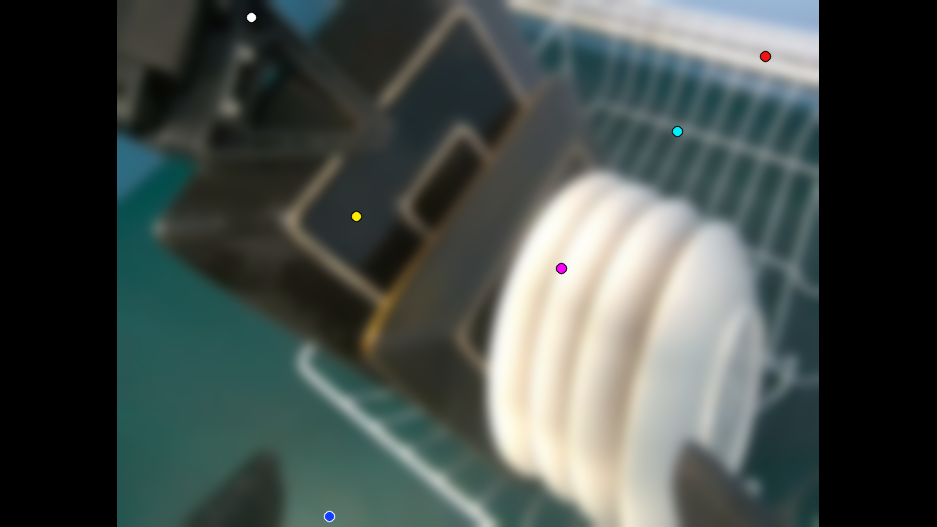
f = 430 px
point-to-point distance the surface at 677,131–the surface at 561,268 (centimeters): 33.0
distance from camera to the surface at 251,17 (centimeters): 15.4
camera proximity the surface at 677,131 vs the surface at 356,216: surface at 356,216
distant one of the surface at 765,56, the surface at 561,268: surface at 765,56
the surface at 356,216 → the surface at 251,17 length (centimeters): 9.1
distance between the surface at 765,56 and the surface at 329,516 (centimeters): 55.8
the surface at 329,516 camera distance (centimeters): 37.5
